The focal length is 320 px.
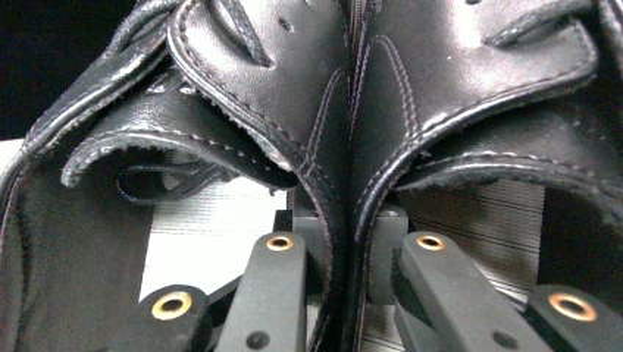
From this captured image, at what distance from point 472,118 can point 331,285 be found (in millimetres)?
51

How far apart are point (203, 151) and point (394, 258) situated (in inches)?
2.09

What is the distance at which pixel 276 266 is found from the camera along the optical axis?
6.7 cm

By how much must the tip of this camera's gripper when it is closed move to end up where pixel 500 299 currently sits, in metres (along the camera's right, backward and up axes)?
(0.025, 0.056, -0.014)

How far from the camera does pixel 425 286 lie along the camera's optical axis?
2.49 inches

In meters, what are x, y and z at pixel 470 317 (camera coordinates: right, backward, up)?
(0.027, -0.053, -0.024)

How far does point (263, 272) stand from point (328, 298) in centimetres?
2.5

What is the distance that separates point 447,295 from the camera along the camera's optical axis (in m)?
0.058

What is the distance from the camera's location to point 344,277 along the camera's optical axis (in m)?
0.083

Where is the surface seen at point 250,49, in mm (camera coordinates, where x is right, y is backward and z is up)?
(-14, -78, 31)

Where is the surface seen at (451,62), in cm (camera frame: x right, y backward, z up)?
(3.2, -7.1, 2.6)

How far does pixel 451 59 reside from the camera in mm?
72

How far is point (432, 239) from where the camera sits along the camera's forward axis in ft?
0.253

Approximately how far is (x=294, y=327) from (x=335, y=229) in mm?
29

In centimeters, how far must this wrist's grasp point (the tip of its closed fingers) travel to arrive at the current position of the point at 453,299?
5.9

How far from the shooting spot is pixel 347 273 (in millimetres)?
83

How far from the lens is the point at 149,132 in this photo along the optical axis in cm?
6.4

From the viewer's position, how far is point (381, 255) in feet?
0.274

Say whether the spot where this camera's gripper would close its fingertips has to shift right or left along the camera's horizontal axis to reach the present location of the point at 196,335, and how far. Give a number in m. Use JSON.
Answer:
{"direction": "left", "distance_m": 0.028}

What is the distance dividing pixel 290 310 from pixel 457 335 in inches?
1.08
